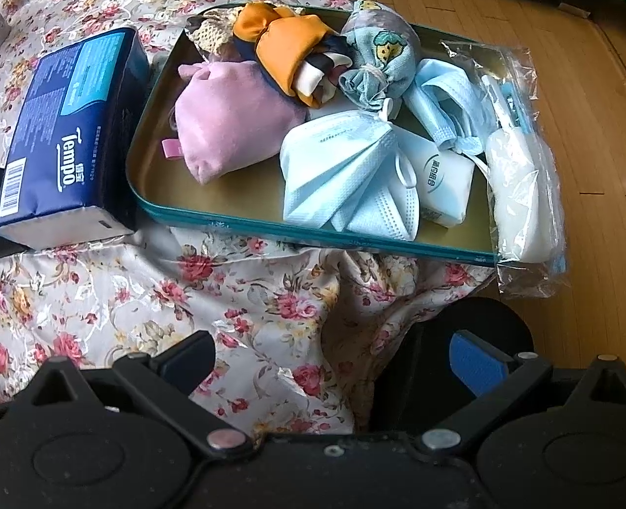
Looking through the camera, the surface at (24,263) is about 0.227 m away.
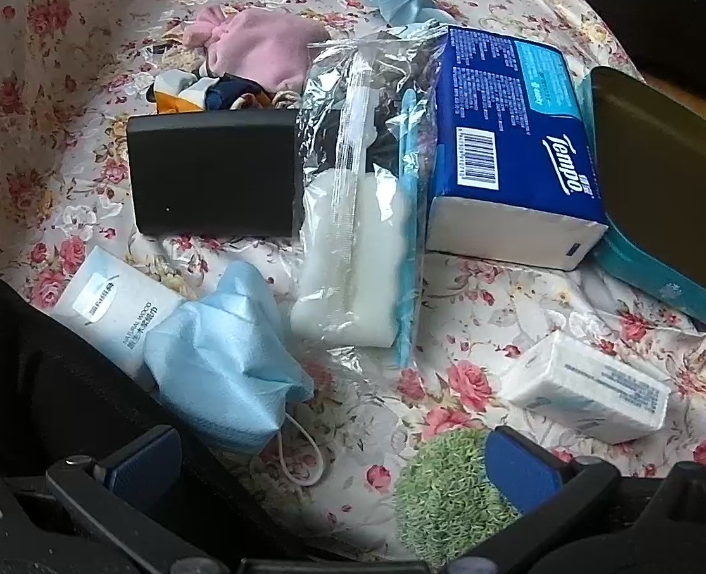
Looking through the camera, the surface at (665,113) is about 0.339 m away.
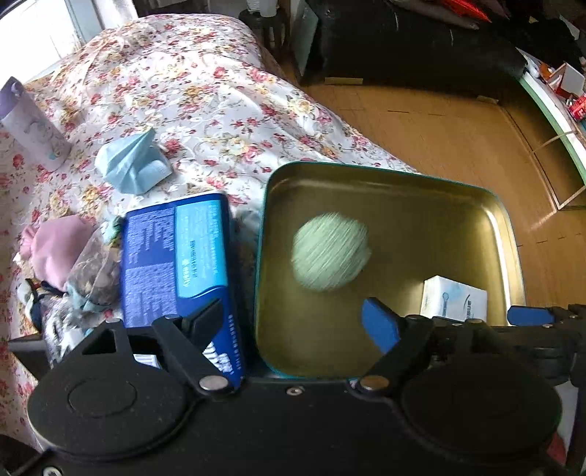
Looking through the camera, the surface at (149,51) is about 0.424 m away.
